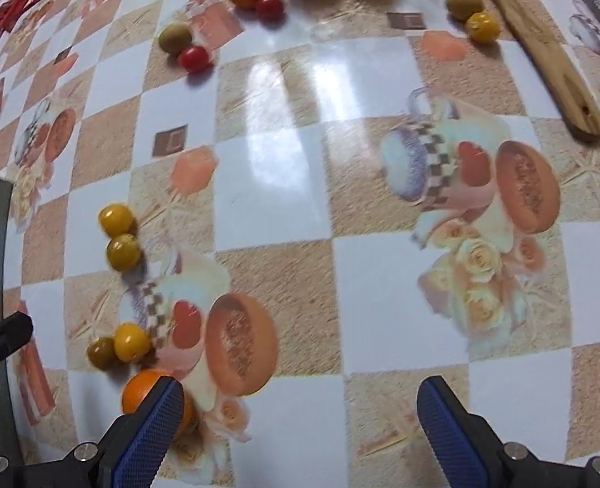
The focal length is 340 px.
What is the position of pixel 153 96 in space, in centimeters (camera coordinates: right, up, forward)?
(-10.4, 10.9, 21.6)

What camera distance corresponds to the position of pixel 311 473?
146 mm

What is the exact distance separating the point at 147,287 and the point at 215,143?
9.4 cm

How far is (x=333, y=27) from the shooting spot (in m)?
0.198

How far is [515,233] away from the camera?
0.150m

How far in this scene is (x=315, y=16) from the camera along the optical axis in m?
0.203

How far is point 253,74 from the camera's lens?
20.0cm

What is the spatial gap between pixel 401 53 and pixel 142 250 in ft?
0.653

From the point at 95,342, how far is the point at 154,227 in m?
0.077

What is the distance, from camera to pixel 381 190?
0.551 ft

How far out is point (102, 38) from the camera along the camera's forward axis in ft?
0.840

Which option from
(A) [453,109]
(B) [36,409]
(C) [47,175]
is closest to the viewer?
(A) [453,109]

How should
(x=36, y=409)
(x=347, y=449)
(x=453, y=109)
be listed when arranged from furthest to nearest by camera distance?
(x=36, y=409) → (x=453, y=109) → (x=347, y=449)

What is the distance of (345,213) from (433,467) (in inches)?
5.37

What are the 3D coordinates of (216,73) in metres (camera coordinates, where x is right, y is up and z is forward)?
(-0.055, 0.117, 0.207)

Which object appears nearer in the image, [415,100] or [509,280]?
[509,280]

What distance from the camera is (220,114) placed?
0.650ft

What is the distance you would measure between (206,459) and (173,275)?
106mm

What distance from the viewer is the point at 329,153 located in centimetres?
17.8

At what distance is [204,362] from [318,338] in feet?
0.207

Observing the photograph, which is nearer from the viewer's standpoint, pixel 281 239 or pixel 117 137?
pixel 281 239

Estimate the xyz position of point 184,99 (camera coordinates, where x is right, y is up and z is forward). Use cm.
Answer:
(-7.6, 9.9, 20.8)

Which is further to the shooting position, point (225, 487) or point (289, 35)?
point (289, 35)
